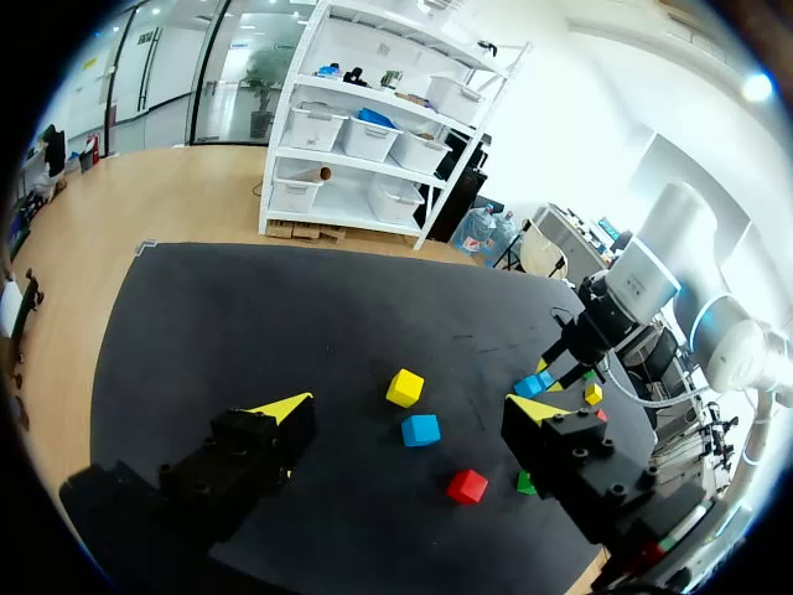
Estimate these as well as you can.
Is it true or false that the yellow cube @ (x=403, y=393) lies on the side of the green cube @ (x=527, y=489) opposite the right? true
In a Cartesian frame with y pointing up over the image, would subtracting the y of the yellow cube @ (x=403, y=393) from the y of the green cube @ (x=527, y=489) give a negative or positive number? negative
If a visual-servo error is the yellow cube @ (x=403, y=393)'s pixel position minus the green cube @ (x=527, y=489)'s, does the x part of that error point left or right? left
